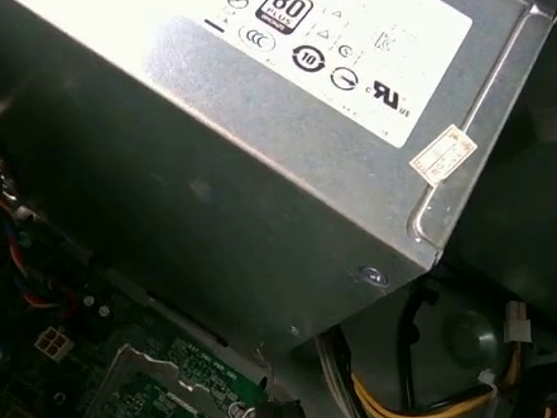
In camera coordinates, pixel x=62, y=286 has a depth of 206 mm.
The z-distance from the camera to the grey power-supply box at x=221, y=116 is 93 mm.
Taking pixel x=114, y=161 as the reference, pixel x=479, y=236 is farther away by 104 mm.
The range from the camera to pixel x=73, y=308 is 201 mm.
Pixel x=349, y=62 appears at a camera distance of 104 mm.
